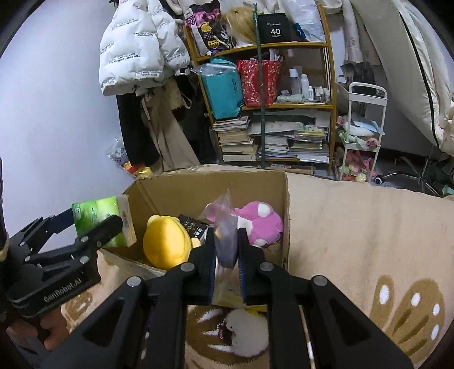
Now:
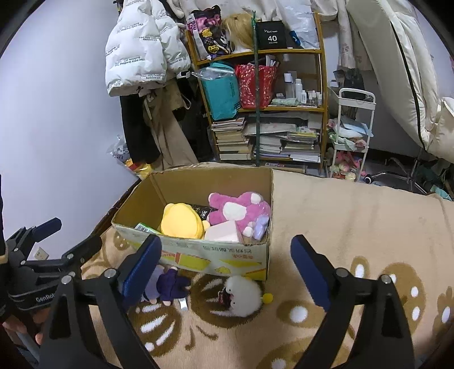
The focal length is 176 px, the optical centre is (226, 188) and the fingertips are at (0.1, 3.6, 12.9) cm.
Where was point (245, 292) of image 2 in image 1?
[250, 331]
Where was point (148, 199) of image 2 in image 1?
[136, 209]
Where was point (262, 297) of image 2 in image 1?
[269, 334]
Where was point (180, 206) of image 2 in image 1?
[165, 219]
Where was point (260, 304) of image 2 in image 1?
[267, 343]
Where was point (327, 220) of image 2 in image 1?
[347, 232]
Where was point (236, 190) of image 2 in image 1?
[239, 200]
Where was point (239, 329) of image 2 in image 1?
[243, 367]
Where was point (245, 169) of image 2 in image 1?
[251, 173]
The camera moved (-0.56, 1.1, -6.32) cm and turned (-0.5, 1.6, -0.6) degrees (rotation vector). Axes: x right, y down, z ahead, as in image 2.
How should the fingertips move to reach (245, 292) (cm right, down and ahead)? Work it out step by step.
Match in image 1: (250, 331)
Lens distortion: too large to triangulate
Depth ≈ 20.4 cm
Right of the camera ≈ 2.5 cm
Down from the camera ≈ 13.8 cm
From the fingertips = (right, down, depth) − fingertips = (2.5, 13.8, 20.4) − (0.1, 3.6, 12.9) = (2.4, 10.2, 7.5) cm
Is that point where the fingertips would close? no
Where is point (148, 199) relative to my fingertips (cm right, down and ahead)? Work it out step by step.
Match in image 1: (136, 209)
Lens distortion: too large to triangulate
Depth ≈ 33.6 cm
Right of the camera ≈ -16.0 cm
Down from the camera ≈ 2.4 cm
From the fingertips = (right, down, depth) − fingertips = (-16.0, 2.4, 33.6) − (0.1, 3.6, 12.9) = (-16.1, -1.2, 20.7) cm
Is that point where the fingertips would close? no
